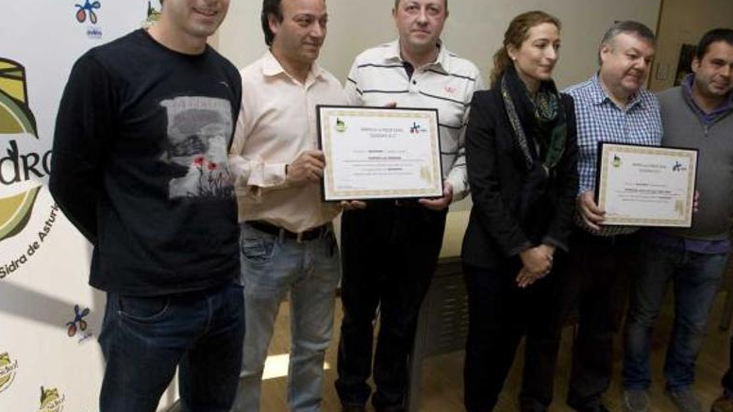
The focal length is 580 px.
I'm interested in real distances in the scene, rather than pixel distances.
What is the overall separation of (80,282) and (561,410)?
2.01m

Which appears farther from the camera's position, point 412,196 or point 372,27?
point 372,27

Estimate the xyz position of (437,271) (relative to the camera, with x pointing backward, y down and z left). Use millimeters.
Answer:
(-2310, 259, -282)

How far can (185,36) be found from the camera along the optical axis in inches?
50.4

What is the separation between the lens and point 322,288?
1962 millimetres

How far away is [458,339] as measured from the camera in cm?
245

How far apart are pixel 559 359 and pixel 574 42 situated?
88.7 inches

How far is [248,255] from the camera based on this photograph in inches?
70.7

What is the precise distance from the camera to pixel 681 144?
2.30 meters

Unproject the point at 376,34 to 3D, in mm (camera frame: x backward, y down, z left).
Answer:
(-3241, -953, -58)

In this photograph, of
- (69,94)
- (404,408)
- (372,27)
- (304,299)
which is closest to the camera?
(69,94)

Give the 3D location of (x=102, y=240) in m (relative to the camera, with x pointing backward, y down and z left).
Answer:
(-1.30, 0.08, 0.58)

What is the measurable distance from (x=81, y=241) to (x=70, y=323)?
24cm

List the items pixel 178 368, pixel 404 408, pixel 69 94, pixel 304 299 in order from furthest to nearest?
pixel 404 408
pixel 304 299
pixel 178 368
pixel 69 94

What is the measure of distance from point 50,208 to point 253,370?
30.1 inches

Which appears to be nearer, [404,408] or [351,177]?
[351,177]

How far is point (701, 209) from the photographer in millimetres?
2331

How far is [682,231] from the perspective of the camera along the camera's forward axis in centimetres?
237

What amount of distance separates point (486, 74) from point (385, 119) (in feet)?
6.81

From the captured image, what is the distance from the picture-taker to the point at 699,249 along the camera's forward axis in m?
2.38

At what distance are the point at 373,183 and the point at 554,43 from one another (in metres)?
0.76

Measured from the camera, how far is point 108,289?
130cm

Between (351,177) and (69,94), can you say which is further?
(351,177)
